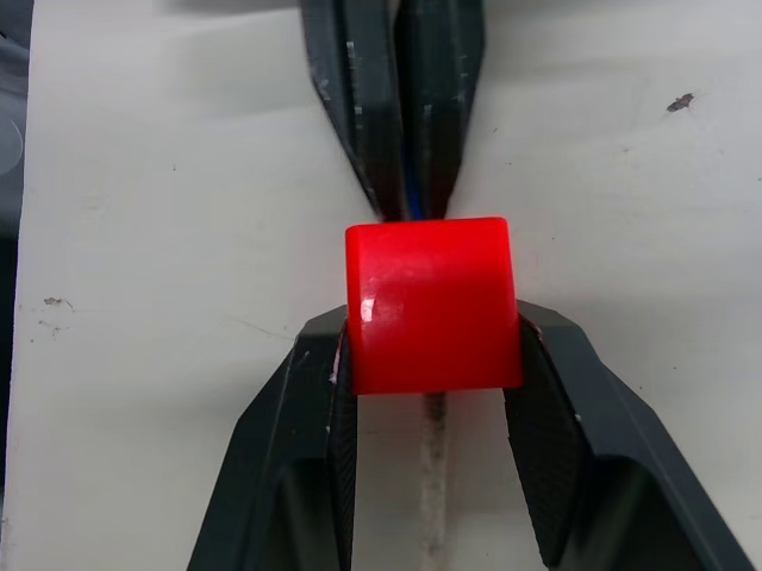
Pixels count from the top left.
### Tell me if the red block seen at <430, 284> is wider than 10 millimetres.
yes

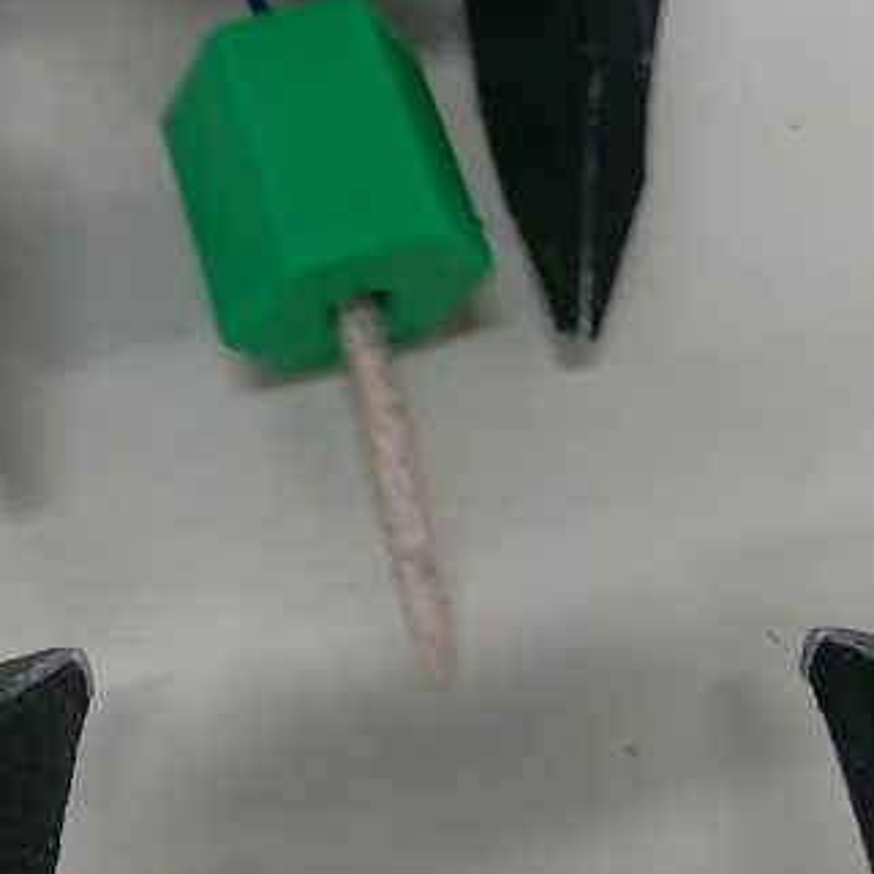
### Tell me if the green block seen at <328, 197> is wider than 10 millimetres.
yes

